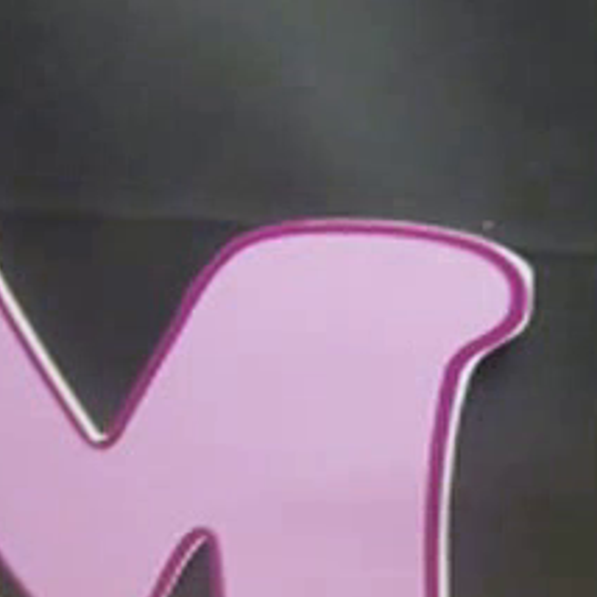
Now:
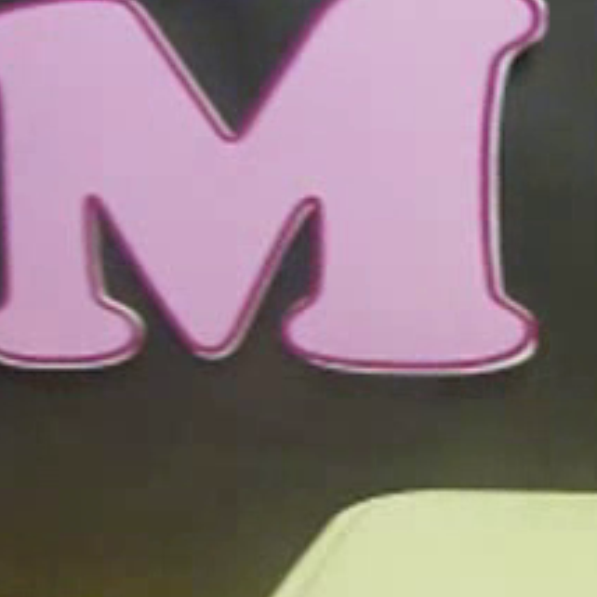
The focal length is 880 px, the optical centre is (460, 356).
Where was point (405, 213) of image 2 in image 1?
[324, 563]
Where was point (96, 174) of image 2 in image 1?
out of view
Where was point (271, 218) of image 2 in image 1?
[156, 546]
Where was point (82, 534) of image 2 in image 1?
out of view
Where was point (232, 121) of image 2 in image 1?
[99, 420]
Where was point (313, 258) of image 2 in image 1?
[212, 594]
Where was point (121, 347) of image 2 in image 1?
out of view
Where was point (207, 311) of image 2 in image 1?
out of view
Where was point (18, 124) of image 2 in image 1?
out of view
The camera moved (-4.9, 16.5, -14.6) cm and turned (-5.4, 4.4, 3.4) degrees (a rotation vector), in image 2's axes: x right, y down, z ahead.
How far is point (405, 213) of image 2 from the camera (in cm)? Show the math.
Same point in image 1: (324, 563)
Lens distortion: too large to triangulate
Estimated depth: about 52.4 cm
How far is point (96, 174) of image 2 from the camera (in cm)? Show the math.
Same point in image 1: out of view, so can't triangulate
Estimated depth: about 50.8 cm
